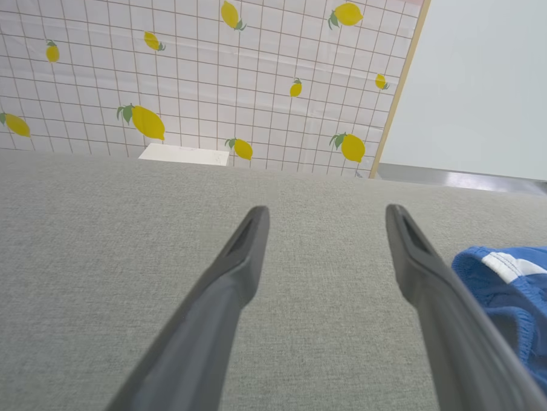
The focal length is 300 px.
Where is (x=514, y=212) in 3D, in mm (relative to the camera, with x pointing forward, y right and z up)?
(375, 342, -10)

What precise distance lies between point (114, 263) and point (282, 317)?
5.17 inches

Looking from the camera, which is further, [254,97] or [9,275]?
[254,97]

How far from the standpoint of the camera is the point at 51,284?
21.6cm

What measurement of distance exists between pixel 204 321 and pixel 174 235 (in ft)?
0.67

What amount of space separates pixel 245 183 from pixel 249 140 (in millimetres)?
547

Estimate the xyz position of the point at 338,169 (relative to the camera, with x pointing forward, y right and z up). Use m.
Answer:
(0.920, 0.206, 0.116)

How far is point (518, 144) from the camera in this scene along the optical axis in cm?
106.7

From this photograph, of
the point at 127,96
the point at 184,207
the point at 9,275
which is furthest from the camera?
the point at 127,96

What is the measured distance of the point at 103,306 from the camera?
0.20m

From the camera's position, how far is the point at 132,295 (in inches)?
8.38

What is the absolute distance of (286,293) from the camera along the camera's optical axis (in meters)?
0.22

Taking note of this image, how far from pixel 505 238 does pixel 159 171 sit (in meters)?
0.41

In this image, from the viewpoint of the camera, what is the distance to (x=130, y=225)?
0.27 meters

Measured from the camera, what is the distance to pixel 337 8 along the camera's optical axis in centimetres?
67.4

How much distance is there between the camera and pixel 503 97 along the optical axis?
954mm

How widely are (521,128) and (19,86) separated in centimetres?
163.4

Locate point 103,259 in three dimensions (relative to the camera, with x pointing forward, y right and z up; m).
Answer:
(0.237, -0.126, -0.040)

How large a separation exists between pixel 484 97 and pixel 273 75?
790 mm

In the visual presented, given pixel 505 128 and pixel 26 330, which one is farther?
pixel 505 128

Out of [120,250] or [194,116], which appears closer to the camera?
[120,250]

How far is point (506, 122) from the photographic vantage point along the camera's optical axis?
3.324ft

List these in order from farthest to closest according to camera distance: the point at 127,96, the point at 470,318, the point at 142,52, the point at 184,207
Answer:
the point at 127,96, the point at 142,52, the point at 184,207, the point at 470,318
